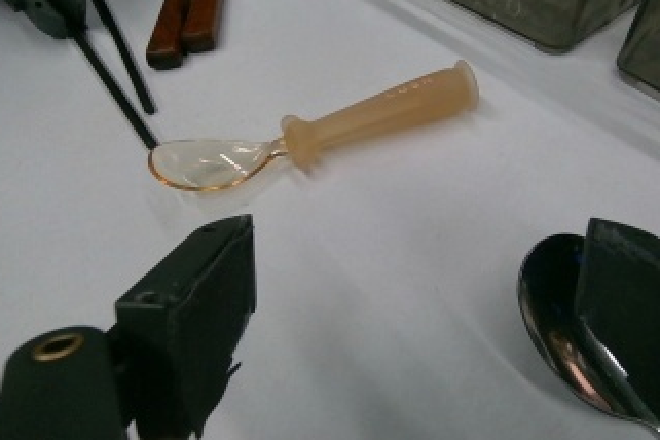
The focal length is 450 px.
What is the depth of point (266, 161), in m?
0.176
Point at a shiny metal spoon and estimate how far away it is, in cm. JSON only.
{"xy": [578, 358], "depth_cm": 10.9}
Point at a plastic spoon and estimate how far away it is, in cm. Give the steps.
Location: (204, 163)
Opposite edges: (157, 178), (475, 89)
Apparent span = sqrt((475 - 157)^2 + (178 - 89)^2) = 330 px
Physical span ≈ 12.7 cm
Distance from the camera = focal length * physical span / apparent span = 450 * 12.7 / 330 = 17.3 cm
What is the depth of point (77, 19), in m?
0.246
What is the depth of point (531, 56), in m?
0.208
